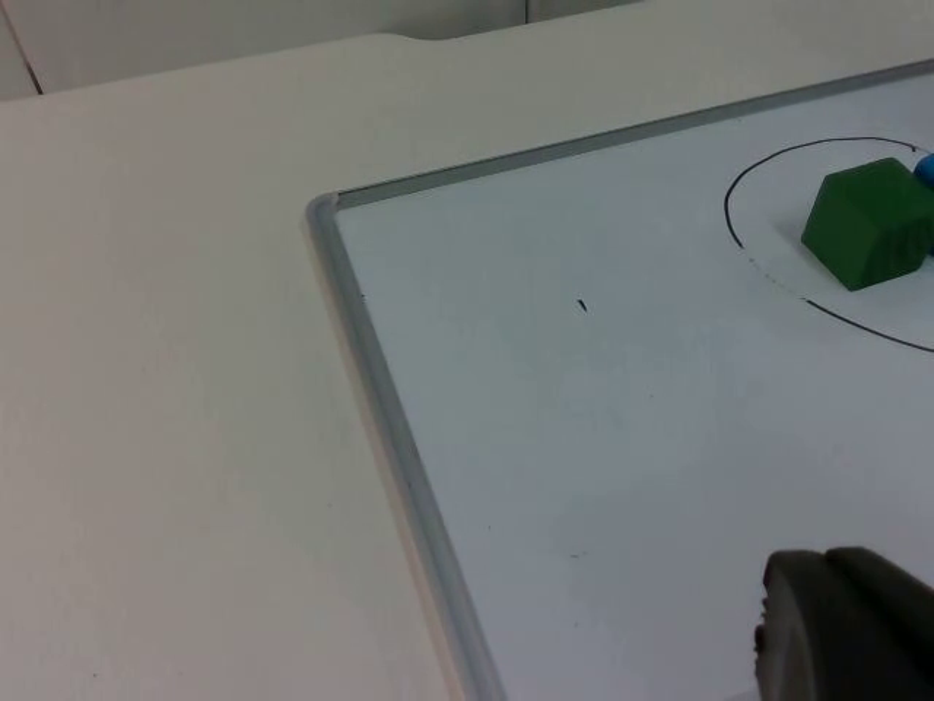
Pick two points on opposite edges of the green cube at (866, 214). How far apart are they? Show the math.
Actual span ~ 6.7 cm
Edges: (852, 169), (888, 280)
Span in the image = sqrt((888 - 852)**2 + (280 - 169)**2) = 117 px
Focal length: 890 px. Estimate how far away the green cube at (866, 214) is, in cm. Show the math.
Distance = focal length * actual span / span in the image = 890 * 6.7 / 117 = 51.0 cm
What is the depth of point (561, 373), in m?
0.486
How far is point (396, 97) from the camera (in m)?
0.670
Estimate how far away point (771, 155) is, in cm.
61.0
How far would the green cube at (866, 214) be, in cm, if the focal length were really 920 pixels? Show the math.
Distance = focal length * actual span / span in the image = 920 * 6.7 / 117 = 52.7 cm
